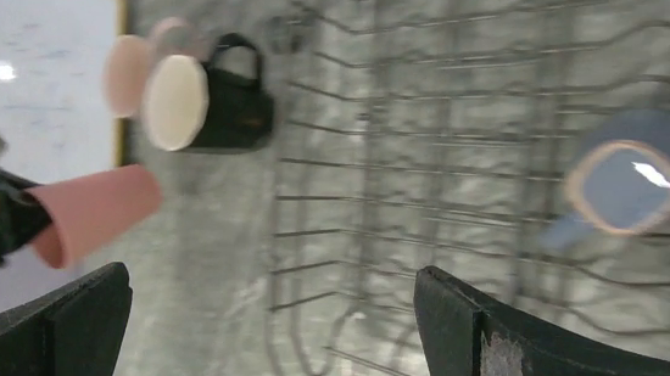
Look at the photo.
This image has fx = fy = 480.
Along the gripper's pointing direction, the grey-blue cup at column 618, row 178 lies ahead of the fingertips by 77 millimetres.
